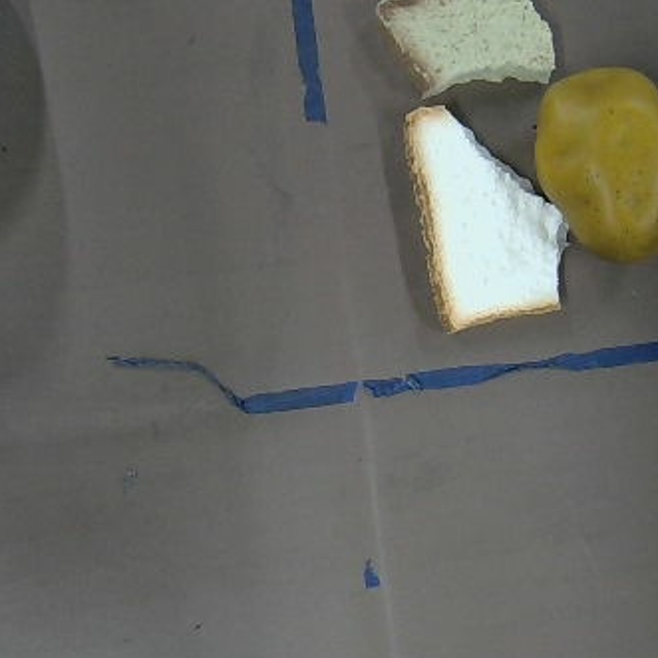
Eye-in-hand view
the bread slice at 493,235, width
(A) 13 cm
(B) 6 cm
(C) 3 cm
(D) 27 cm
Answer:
B
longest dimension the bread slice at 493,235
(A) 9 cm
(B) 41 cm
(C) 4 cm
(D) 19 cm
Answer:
A
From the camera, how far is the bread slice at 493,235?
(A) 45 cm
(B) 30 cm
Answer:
A
